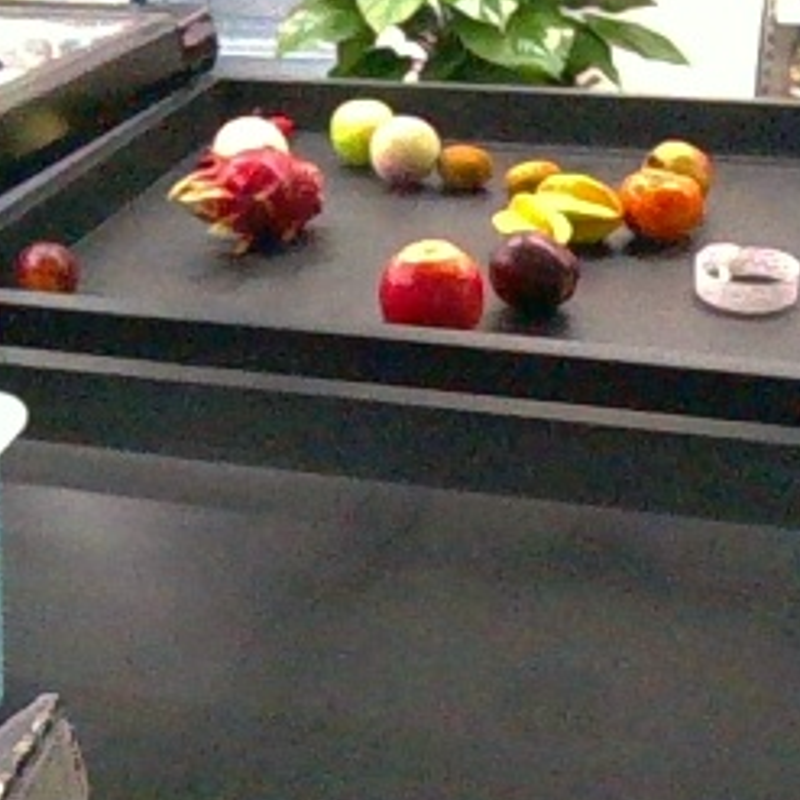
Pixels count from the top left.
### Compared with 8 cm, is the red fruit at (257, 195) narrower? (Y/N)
N.

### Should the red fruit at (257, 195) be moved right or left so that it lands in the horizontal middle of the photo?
right

